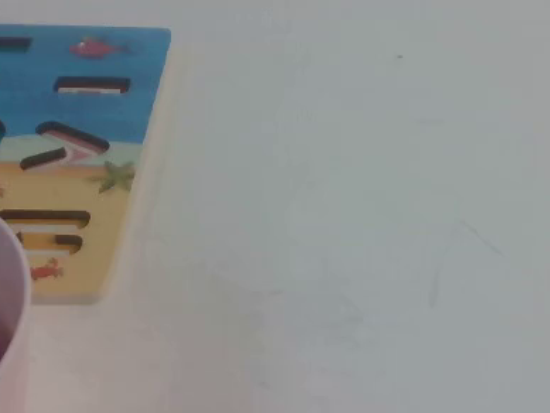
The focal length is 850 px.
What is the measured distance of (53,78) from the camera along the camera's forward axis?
400 mm

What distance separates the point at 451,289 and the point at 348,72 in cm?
14.2

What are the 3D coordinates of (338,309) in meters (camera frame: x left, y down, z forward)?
(-0.021, 0.035, 0.286)

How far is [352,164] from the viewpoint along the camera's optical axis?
0.34 meters

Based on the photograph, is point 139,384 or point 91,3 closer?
point 139,384

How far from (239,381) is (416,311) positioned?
2.51 inches

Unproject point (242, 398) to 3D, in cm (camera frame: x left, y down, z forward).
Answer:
(1.0, 5.8, 26.0)

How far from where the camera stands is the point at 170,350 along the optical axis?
0.907 ft

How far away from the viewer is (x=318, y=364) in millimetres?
268

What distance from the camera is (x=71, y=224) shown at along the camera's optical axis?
0.32 m

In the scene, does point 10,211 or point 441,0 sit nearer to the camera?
point 10,211

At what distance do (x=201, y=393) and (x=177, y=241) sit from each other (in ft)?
0.23

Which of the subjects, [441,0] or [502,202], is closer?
[502,202]

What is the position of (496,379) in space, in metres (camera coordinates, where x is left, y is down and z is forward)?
(-0.068, 0.053, 0.260)

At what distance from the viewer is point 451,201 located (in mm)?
325

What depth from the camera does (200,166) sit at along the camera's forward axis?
0.35 m

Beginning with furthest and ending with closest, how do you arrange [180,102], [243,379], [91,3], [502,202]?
[91,3]
[180,102]
[502,202]
[243,379]

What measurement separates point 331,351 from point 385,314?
24 millimetres

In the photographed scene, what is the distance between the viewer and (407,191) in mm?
330

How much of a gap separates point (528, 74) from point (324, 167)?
0.377ft

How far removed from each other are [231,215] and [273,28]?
0.14 m

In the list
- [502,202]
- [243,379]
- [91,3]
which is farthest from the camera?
[91,3]

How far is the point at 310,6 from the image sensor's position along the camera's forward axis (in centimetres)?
44.6
